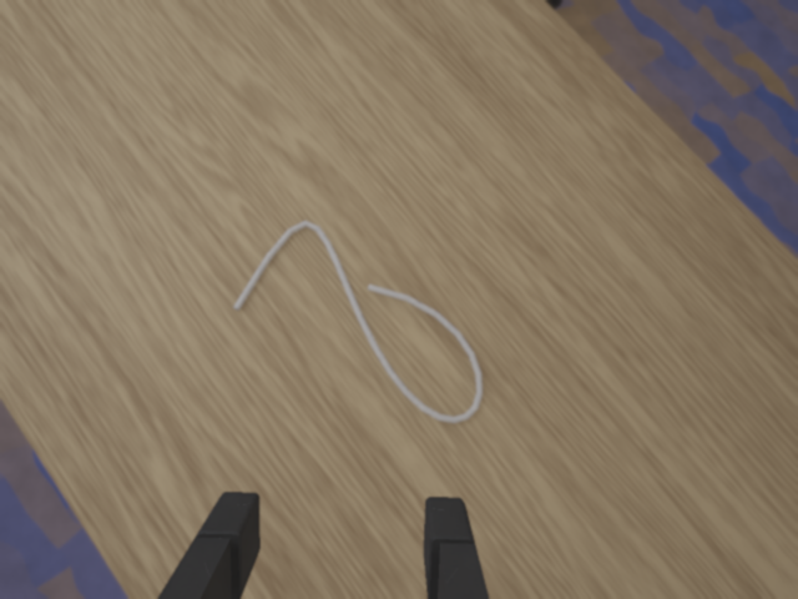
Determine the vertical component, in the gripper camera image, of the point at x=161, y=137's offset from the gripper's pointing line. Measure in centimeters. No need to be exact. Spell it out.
up by fifteen centimetres
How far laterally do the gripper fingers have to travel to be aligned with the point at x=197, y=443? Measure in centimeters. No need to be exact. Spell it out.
left by twelve centimetres
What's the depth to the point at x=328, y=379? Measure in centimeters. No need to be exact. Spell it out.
forty-three centimetres
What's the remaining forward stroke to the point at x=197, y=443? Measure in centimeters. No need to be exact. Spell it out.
twenty-four centimetres
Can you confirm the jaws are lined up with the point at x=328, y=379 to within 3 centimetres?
no
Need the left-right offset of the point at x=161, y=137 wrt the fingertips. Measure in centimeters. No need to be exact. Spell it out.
left by eighteen centimetres
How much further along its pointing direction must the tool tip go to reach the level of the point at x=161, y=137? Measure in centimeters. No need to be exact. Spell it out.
thirty-five centimetres
